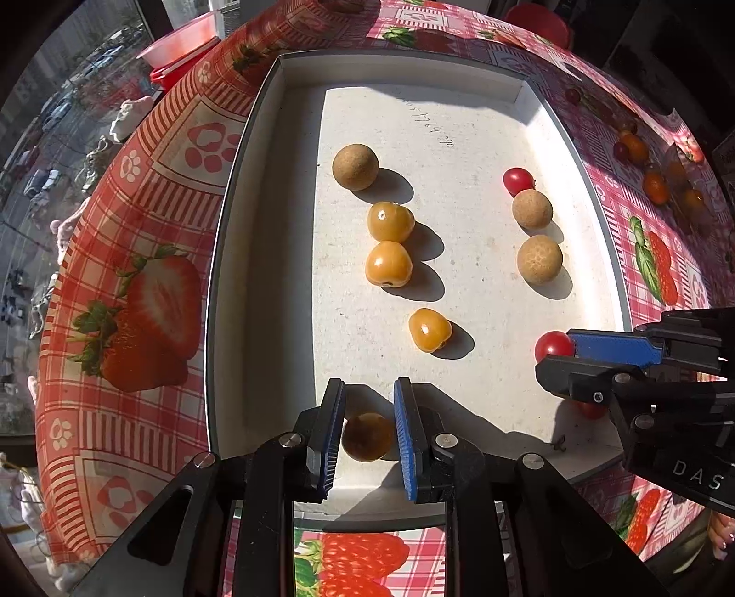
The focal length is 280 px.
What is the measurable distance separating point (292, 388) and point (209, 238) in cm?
10.1

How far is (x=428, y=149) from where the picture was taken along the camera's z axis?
0.159 metres

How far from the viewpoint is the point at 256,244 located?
0.141 m

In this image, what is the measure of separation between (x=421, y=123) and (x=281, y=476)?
0.692 feet

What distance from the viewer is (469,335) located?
13.5 centimetres

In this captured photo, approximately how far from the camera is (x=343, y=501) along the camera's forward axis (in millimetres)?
109

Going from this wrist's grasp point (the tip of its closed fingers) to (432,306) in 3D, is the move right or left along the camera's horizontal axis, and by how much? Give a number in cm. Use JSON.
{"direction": "right", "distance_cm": 3.1}

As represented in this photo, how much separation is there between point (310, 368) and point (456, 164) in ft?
0.490

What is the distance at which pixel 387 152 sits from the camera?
0.515ft

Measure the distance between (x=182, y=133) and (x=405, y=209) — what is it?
0.158 meters

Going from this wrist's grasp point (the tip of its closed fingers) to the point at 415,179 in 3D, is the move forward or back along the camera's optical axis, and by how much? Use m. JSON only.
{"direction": "forward", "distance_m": 0.022}

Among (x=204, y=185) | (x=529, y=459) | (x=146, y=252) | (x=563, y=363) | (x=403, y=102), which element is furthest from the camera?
(x=403, y=102)

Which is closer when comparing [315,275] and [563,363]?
[563,363]

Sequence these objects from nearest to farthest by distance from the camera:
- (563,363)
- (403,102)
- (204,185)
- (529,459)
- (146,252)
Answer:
(529,459), (563,363), (146,252), (204,185), (403,102)

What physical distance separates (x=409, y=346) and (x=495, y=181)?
121 mm

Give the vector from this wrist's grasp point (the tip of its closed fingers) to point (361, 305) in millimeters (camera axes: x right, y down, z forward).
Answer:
(-4, -39, 6)

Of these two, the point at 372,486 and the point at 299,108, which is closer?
the point at 372,486

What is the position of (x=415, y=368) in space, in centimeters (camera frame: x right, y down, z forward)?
(2.2, 2.6, 13.1)

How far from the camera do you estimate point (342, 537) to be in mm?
113

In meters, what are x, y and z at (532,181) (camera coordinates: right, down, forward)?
(0.100, -0.081, 0.141)

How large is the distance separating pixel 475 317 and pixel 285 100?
20.7cm

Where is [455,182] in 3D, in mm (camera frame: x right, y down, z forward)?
(52, -80, 154)

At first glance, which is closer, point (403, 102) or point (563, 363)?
point (563, 363)

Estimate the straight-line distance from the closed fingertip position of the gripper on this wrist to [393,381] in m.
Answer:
0.011

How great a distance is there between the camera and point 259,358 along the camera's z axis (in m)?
0.129

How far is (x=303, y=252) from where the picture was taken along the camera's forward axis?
14.1 cm

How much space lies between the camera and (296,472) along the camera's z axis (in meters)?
0.070
